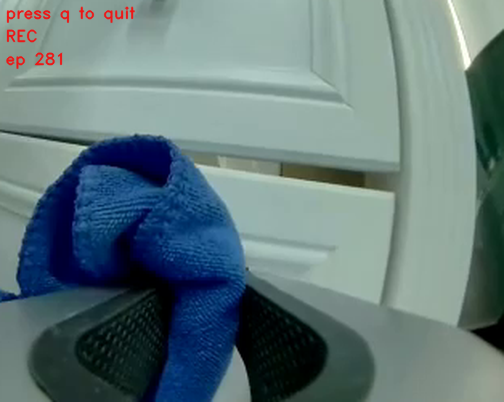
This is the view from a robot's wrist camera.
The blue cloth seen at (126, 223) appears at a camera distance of 7 cm.
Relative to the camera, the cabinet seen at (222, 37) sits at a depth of 12 cm.
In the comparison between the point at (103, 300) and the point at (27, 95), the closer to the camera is the point at (103, 300).
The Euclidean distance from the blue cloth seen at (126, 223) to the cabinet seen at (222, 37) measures 12 cm.
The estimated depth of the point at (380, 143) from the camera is 12 cm.
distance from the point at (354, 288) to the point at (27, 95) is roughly 22 cm
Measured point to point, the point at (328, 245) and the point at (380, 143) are 6 cm apart.
